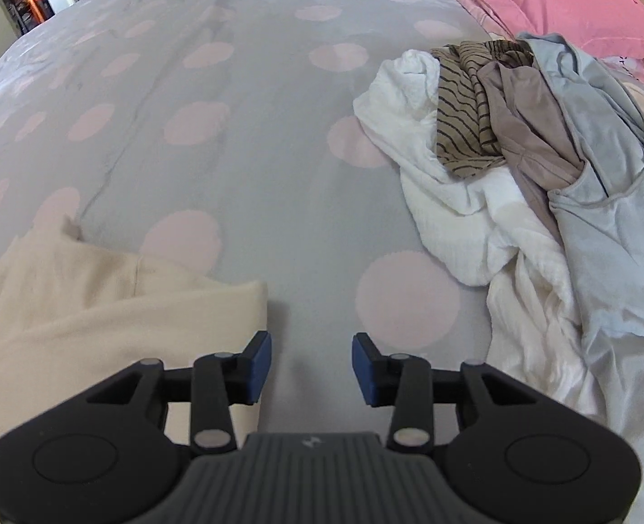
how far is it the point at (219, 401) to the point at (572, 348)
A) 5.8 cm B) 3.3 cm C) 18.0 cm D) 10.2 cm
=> C) 18.0 cm
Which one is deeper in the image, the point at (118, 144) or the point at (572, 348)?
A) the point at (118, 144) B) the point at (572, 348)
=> A) the point at (118, 144)
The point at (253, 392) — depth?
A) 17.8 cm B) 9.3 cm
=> B) 9.3 cm
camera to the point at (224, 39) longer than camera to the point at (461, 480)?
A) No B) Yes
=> B) Yes
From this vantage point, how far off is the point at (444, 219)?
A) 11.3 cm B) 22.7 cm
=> B) 22.7 cm
